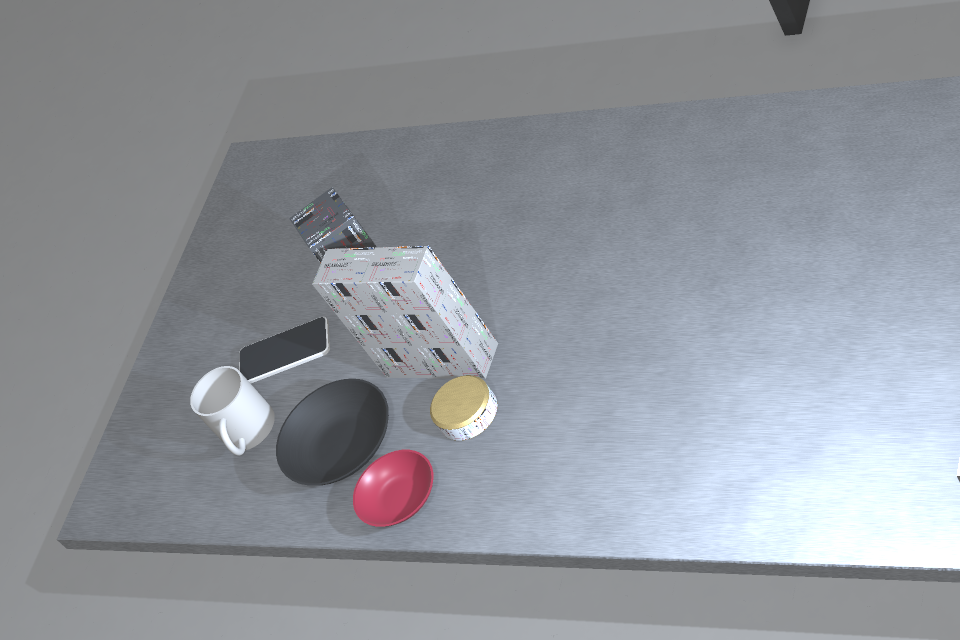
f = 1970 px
i need the depth for the mug seen at column 232, row 409
A: 4.79 meters
B: 0.82 meters
C: 1.48 meters
D: 2.66 meters
Answer: D
What's the z-distance of the phone seen at column 285, row 350 from the camera?
A: 2.80 meters
B: 5.89 meters
Answer: A
What distance is the bowl seen at column 393, row 488 from the camera at?
A: 4.28 meters
B: 2.55 meters
Answer: B
Depth of pixel column 209, row 395 from the viewer?
A: 2.73 meters
B: 5.78 meters
Answer: A
Check whether the distance from the camera to pixel column 335, row 146 is below 2 meters.
A: No
B: Yes
Answer: A
Nearer to camera: pixel column 348, row 623, or pixel column 370, row 474?
A: pixel column 348, row 623
B: pixel column 370, row 474
Answer: B
